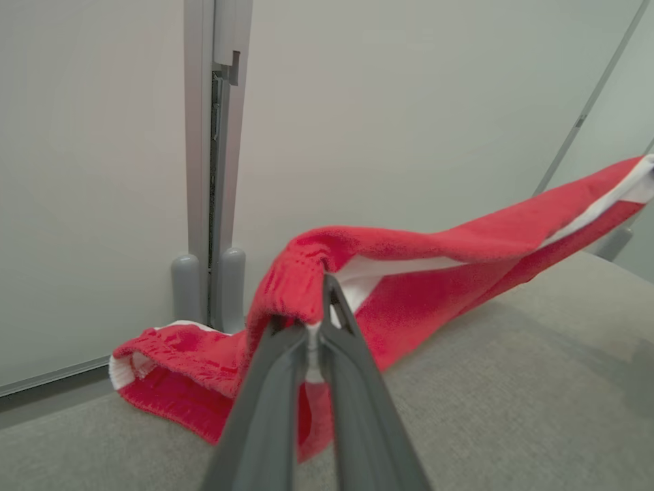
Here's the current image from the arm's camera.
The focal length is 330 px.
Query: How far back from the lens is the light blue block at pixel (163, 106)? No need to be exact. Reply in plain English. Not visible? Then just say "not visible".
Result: not visible
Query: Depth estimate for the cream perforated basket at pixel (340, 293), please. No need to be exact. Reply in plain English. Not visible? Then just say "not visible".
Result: not visible
